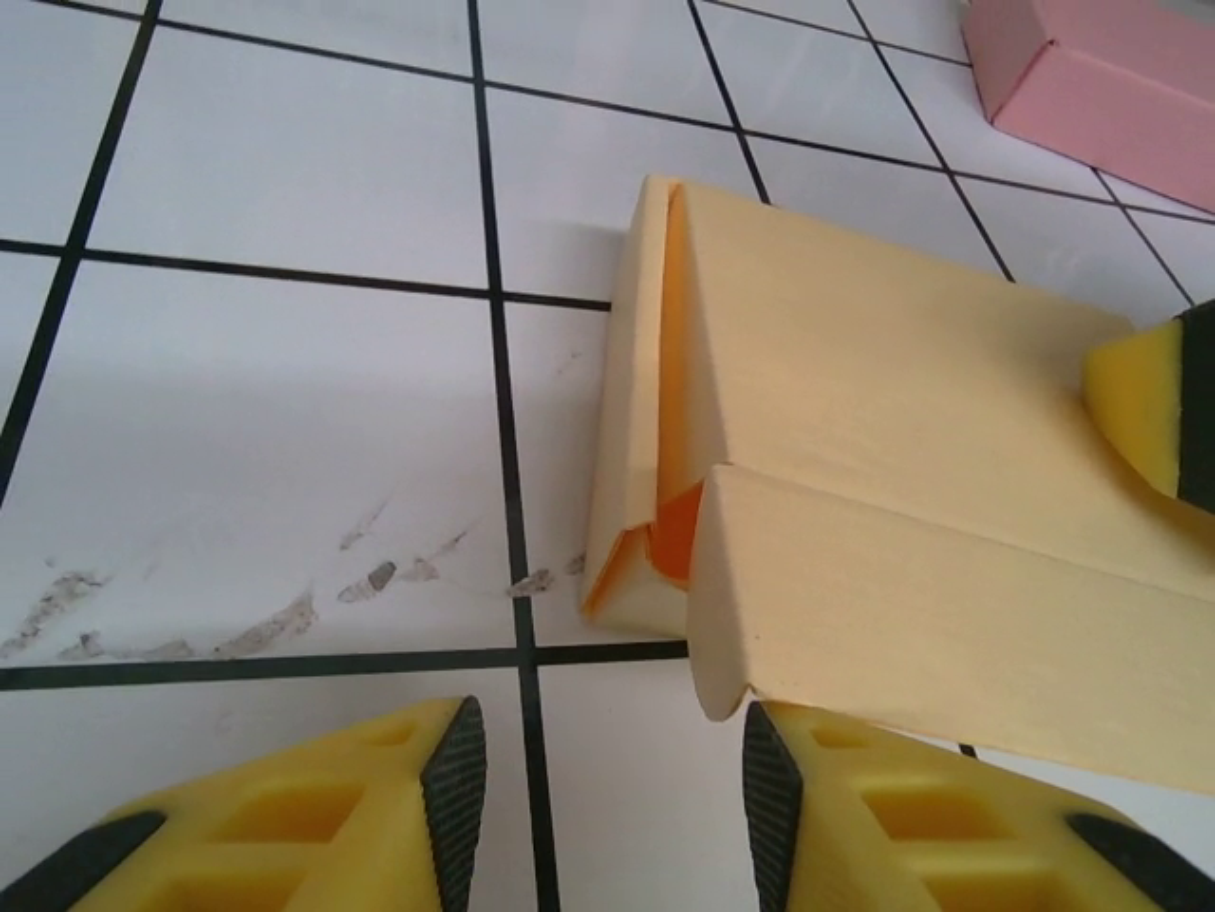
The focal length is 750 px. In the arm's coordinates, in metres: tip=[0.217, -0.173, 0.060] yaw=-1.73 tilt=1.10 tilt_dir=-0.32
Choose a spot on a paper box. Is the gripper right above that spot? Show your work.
Paper box: at (862, 489)
Spot straight below the gripper: (522, 812)
Error right in the picture ≈ 0.045 m
Error up in the picture ≈ 0.045 m
Picture right, in the arm's axes = (cos(yaw), sin(yaw)) = (cos(-1.73), sin(-1.73)) = (-0.159, -0.987)
Picture up, in the arm's axes = (-sin(yaw), cos(yaw)) = (0.987, -0.159)
Move = error right × picture right + error up × picture up = 0.045 × (-0.159, -0.987) + 0.045 × (0.987, -0.159) = (0.037, -0.052) m
New position = tip + move = (0.217, -0.173) + (0.037, -0.052) = (0.254, -0.225) m
Distance to move = √(0.037² + (-0.052)²) = 0.064 m
Lined up (within 0.02 m)? 0.064 ≥ 0.02, so no
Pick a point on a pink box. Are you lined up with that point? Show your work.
Pink box: at (1098, 80)
Spot straight below the gripper: (522, 812)
Error right in the picture ≈ 0.232 m
Error up in the picture ≈ 0.304 m
Picture right, in the arm's axes = (cos(yaw), sin(yaw)) = (cos(-1.73), sin(-1.73)) = (-0.159, -0.987)
Picture up, in the arm's axes = (-sin(yaw), cos(yaw)) = (0.987, -0.159)
Move = error right × picture right + error up × picture up = 0.232 × (-0.159, -0.987) + 0.304 × (0.987, -0.159) = (0.263, -0.277) m
New position = tip + move = (0.217, -0.173) + (0.263, -0.277) = (0.480, -0.450) m
Distance to move = √(0.263² + (-0.277)²) = 0.382 m
Lined up (within 0.02 m)? 0.382 ≥ 0.02, so no
